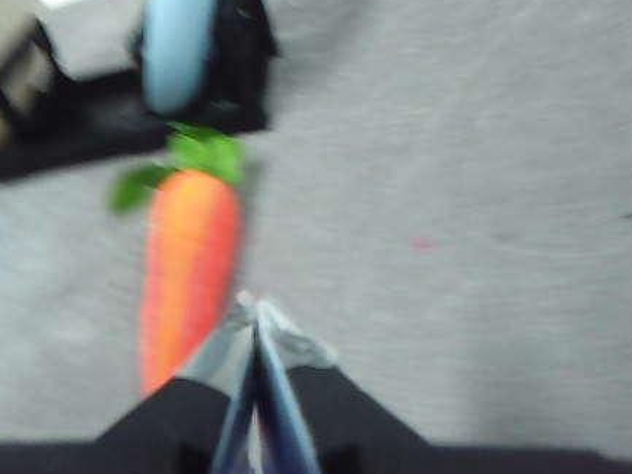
lateral correction for the carrot seen at (189, 264) - left
TCP approach offset of the carrot seen at (189, 264) - 155 mm
